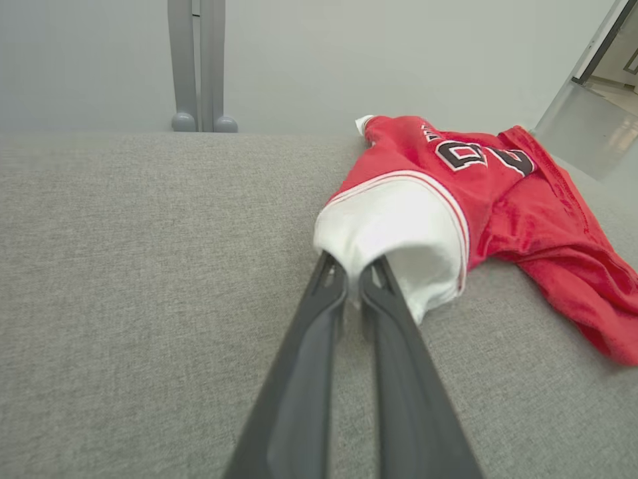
Please tell me the depth of the surface at <599, 138> as seen from the camera. [mm] 2240
How far is the surface at <398, 112> from the surface at <495, 50> (mm)? 266
Let me check the distance from the surface at <631, 255> to the surface at <185, 202>. [mm] 417
is the surface at <92, 295> nearer to camera compared to the surface at <398, 112>
True or false? True
